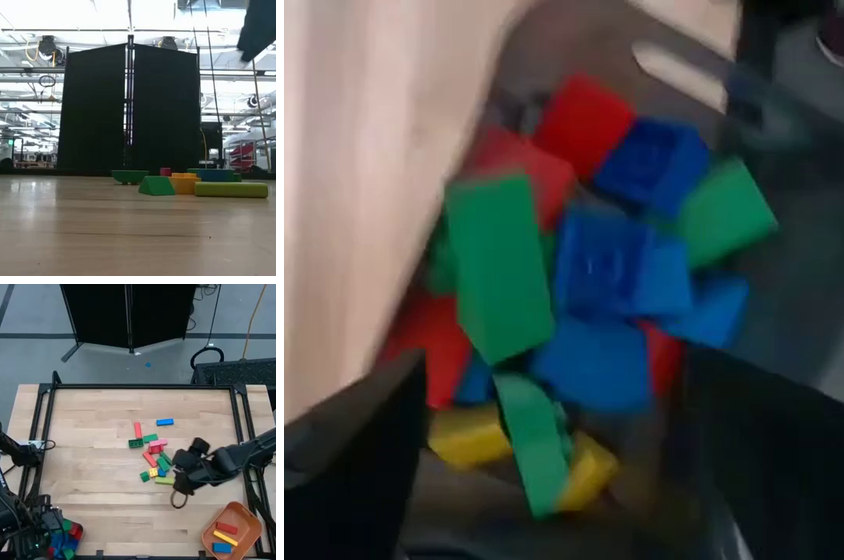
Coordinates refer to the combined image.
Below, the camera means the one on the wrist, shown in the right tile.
in-plane offset from the gripper's centerline to the longer green brick at (x=502, y=266) (cm; count right and up as positive):
[-1, 0]
lateral correction for the grey container at (x=812, y=311) (cm; positive means right):
10
the longer green brick at (x=502, y=266) depth along approach from the jaw tips (cm):
6
sensor-to-grey container at (x=812, y=311) distance (cm):
18
